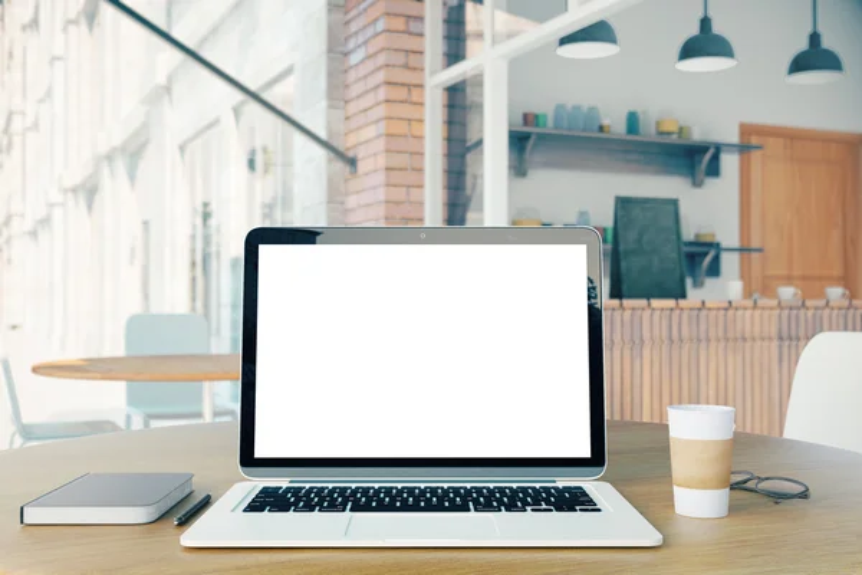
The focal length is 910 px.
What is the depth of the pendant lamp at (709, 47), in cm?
455.9
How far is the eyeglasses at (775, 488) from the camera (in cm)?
102.0
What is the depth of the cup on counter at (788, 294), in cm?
391.4
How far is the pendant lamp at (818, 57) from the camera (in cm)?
483.6
